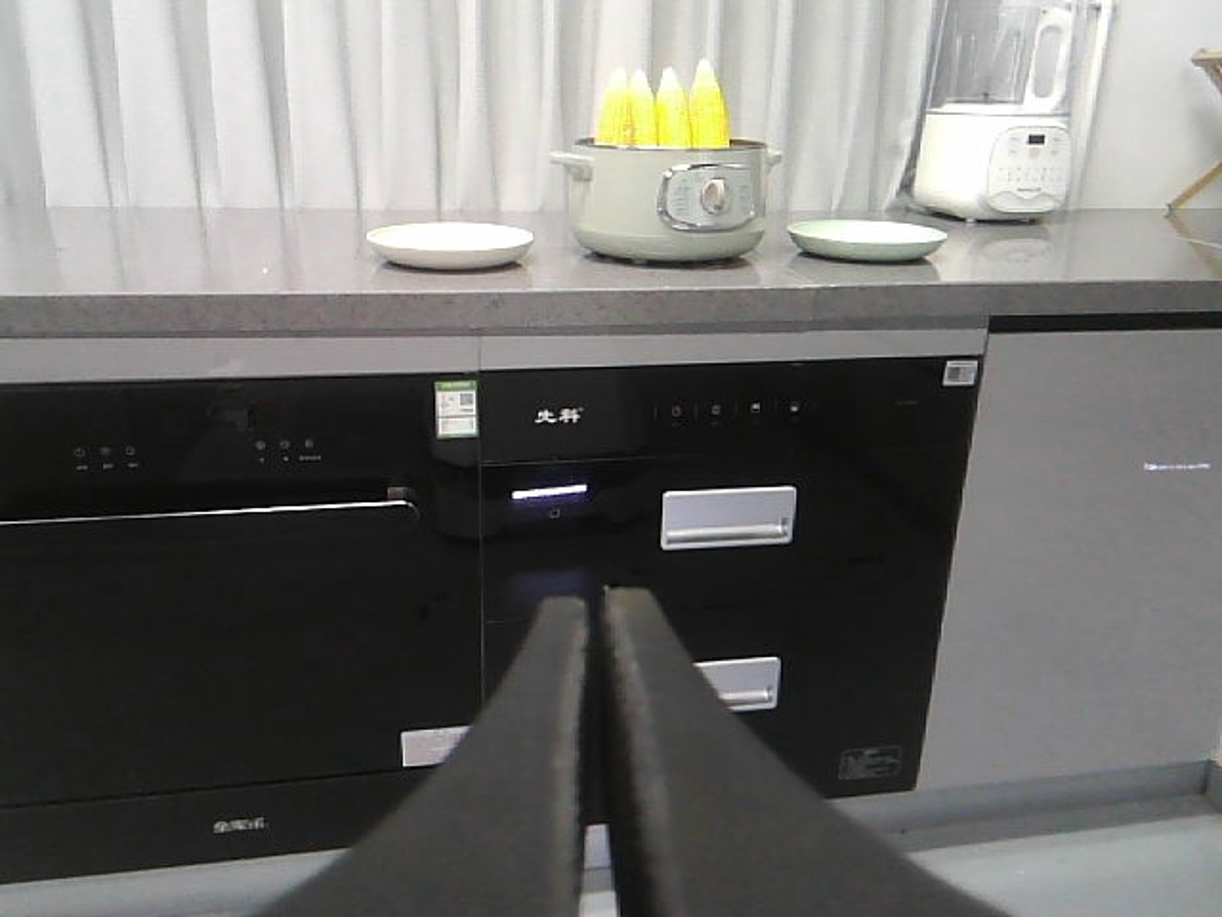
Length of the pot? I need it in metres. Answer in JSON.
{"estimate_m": 0.23}
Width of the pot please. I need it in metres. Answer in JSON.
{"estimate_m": 0.12}
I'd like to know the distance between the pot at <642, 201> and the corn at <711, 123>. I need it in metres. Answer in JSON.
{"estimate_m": 0.19}
